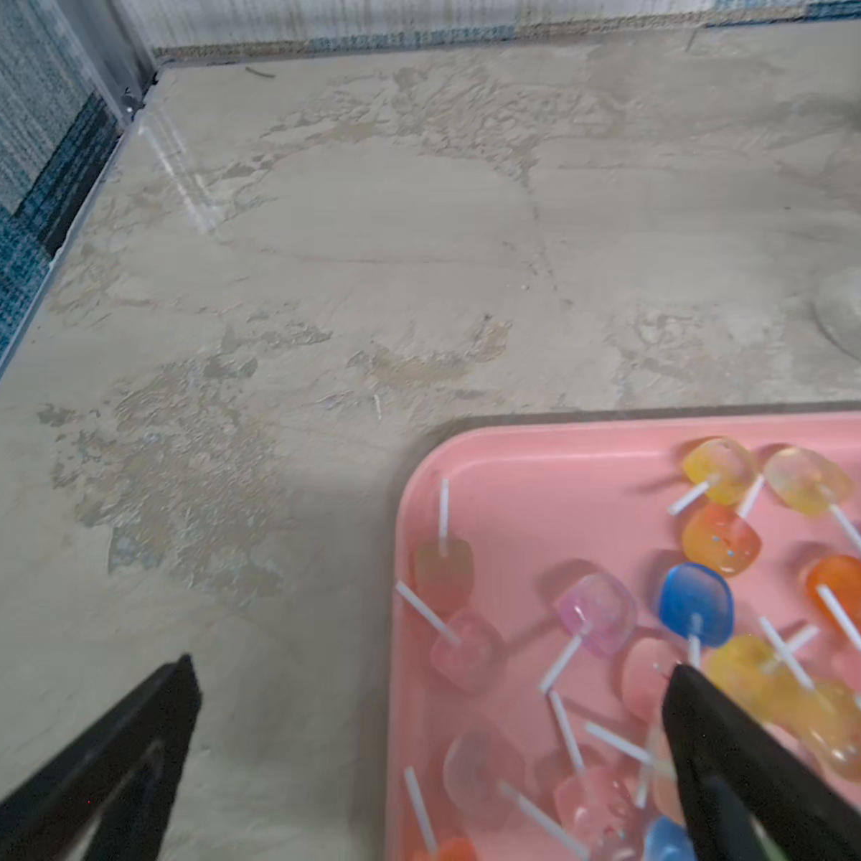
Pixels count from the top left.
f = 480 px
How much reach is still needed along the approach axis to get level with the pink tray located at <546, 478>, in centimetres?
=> Close to 8.4cm.
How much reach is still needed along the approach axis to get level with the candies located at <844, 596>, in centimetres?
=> Close to 4.5cm.
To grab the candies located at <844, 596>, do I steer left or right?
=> The answer is right.
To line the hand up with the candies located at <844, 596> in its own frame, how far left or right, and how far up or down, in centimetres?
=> It's 12.5cm right and 2.3cm down.
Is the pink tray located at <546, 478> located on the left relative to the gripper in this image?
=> No.
